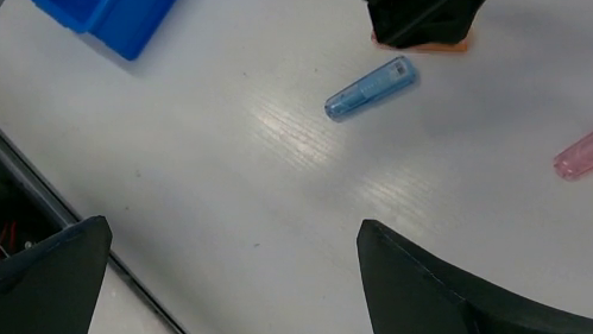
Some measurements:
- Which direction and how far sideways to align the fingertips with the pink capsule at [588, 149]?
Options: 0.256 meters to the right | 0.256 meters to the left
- 0.256 meters to the right
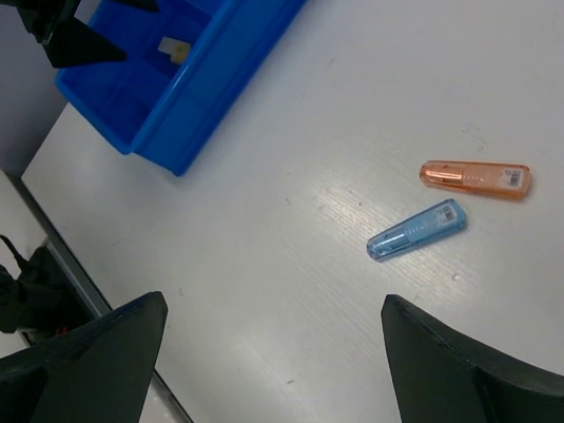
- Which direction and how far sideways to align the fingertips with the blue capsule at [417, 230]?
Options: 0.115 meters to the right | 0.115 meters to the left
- 0.115 meters to the right
